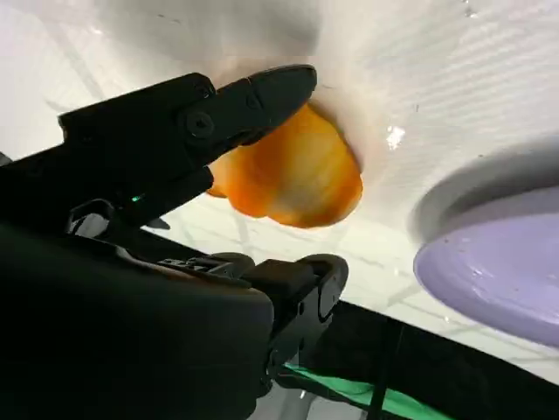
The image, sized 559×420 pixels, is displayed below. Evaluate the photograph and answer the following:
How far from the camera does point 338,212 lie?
0.545 feet

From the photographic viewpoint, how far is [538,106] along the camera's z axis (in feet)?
0.37

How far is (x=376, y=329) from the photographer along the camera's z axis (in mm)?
752

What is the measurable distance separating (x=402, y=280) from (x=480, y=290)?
0.267 ft

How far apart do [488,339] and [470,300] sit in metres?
0.18

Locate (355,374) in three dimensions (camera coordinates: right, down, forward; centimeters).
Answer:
(15.7, 33.6, 71.0)

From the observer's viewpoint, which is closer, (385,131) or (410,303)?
(385,131)

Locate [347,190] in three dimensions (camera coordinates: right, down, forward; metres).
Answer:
(0.032, -0.011, 0.164)

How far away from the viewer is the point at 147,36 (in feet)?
0.51

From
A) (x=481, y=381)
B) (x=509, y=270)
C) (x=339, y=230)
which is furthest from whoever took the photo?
(x=481, y=381)

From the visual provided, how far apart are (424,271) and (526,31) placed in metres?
0.15

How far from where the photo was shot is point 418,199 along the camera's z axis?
0.19 metres

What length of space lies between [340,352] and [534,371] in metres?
0.39

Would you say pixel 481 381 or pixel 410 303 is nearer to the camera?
pixel 410 303

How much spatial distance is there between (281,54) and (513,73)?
0.08 m

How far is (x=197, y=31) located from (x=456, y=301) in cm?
23.3

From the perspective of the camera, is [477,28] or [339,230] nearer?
[477,28]

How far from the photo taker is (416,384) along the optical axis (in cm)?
68.9

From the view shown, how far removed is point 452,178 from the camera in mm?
162

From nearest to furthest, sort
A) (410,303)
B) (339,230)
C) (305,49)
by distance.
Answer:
(305,49), (339,230), (410,303)

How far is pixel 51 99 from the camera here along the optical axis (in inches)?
10.11

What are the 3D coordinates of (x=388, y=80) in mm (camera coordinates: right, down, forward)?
(41, -50, 128)

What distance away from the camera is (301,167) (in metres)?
0.15
